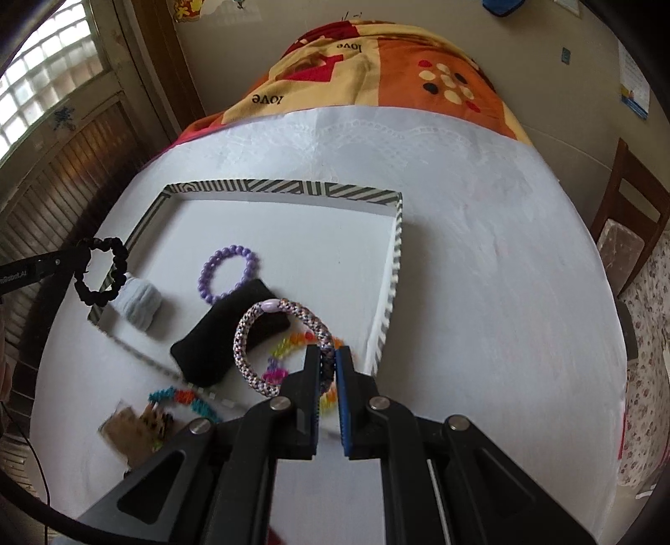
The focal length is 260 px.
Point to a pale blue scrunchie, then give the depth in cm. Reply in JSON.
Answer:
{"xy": [140, 308], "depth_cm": 21.5}

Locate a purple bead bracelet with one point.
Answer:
(228, 273)

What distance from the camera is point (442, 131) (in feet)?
0.899

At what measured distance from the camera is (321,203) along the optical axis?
0.934 feet

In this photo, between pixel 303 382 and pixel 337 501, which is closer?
pixel 303 382

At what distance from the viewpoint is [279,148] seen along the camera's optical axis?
31.3 cm

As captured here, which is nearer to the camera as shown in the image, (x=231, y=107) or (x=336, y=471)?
(x=336, y=471)

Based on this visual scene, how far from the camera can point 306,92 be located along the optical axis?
12.91 inches

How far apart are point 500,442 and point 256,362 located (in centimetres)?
22.5

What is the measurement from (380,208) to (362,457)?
0.815 feet

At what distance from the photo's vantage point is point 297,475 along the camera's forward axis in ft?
0.521

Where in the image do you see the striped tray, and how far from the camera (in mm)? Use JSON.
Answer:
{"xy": [293, 187], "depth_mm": 275}

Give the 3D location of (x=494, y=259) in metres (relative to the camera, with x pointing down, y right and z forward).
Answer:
(-0.029, 0.186, 0.233)

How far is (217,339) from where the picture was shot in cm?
19.1

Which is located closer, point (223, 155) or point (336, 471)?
point (336, 471)

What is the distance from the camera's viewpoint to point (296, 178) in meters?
0.297

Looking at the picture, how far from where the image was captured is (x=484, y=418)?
0.529 feet

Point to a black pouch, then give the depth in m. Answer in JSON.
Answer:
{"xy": [218, 348], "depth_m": 0.190}

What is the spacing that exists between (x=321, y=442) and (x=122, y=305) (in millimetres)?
239

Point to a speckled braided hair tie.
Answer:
[251, 348]

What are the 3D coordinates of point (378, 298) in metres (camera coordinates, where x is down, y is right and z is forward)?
(0.011, 0.049, 0.226)

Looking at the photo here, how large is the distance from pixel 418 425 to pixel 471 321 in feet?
0.570
